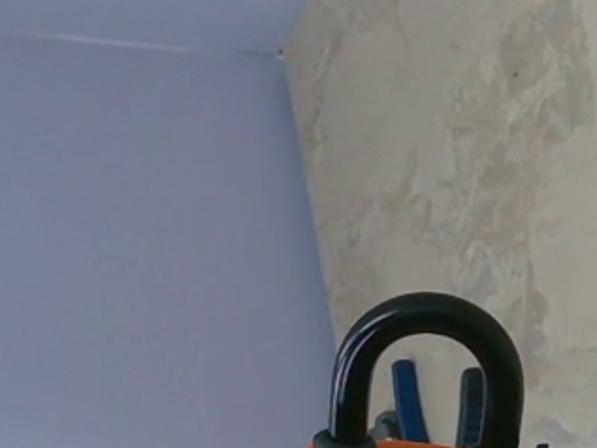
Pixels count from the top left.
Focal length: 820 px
Query: Camera-wise, the spot at x=315, y=149 or the spot at x=532, y=358, which is closer?
A: the spot at x=315, y=149
B: the spot at x=532, y=358
Result: B
Query: What is the true 3D distance from the spot at x=532, y=358 to the spot at x=509, y=366?
A: 519 mm
B: 762 mm
C: 353 mm
Result: C
Query: Is the spot at x=533, y=59 out past 1000 mm from the camera?
A: No
B: Yes
Result: A
Query: How far does the spot at x=533, y=59 sit from the spot at x=396, y=255?
A: 211 mm
B: 435 mm
Result: A
Query: Which is more close to camera, the spot at x=509, y=366 or the spot at x=319, y=140?
A: the spot at x=509, y=366
B: the spot at x=319, y=140
Result: A
